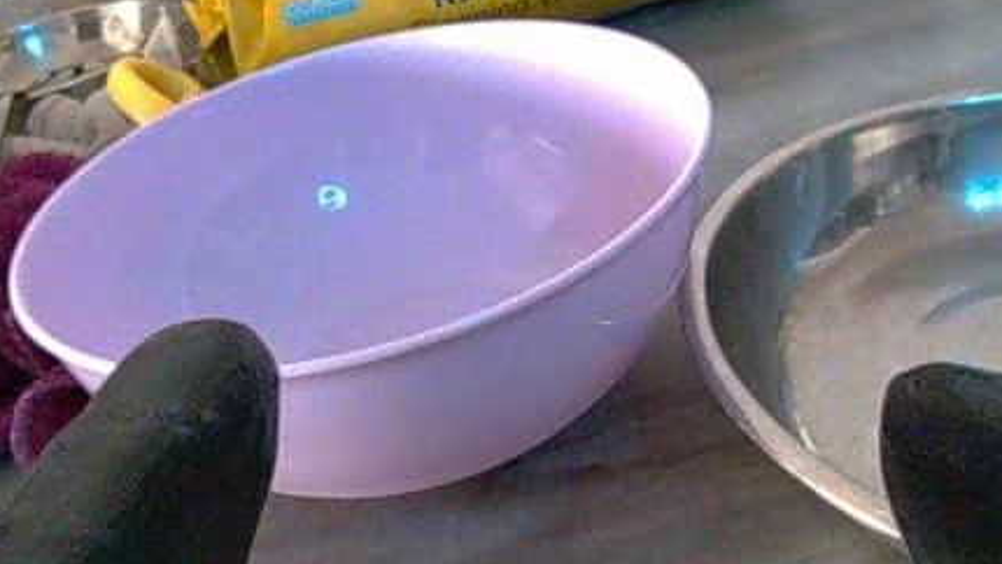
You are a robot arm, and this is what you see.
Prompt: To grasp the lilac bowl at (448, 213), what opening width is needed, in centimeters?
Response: That'd be about 11.0 cm.

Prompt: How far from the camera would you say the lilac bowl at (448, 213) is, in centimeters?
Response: About 24.7 cm.

